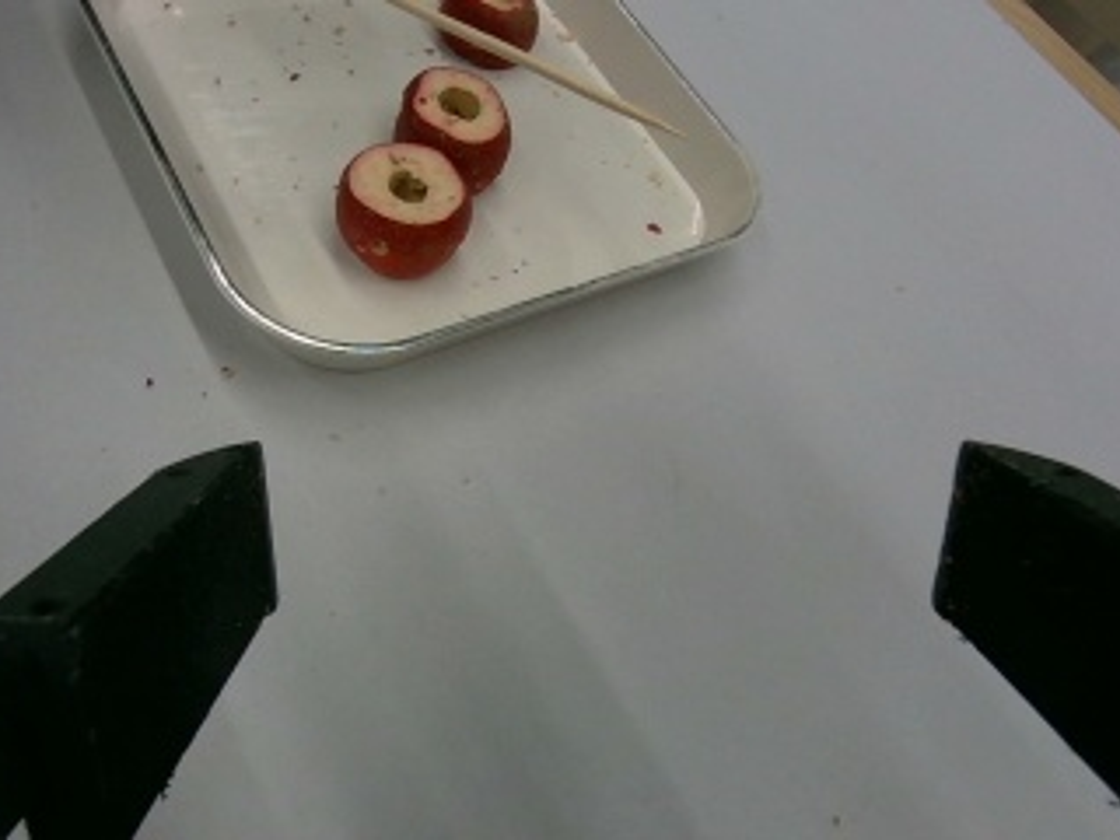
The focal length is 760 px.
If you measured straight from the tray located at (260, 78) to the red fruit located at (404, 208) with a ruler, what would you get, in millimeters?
69
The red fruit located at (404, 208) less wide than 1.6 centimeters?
no
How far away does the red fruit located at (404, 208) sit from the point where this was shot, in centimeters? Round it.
17
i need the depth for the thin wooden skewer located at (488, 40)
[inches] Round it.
8
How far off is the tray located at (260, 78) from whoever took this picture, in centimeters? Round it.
20
